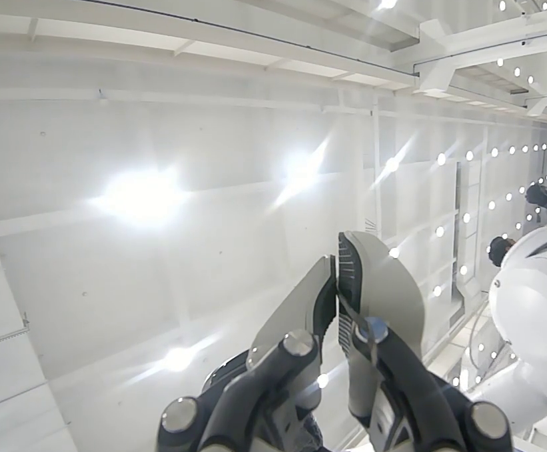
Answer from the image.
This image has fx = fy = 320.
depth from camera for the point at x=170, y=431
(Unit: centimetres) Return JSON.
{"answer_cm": 7.0}
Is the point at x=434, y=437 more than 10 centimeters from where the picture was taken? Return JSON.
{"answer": false}
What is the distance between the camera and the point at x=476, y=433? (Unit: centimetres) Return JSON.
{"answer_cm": 5.8}
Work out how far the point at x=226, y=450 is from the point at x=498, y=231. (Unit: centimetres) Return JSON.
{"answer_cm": 770.8}
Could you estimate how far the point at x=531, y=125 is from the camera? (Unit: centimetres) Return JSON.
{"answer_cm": 610.5}
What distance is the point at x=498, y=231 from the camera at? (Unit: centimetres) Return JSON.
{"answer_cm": 609.2}
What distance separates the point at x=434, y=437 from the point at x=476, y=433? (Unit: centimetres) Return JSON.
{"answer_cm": 1.1}
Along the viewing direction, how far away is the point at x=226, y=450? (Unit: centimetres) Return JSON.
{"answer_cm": 5.9}
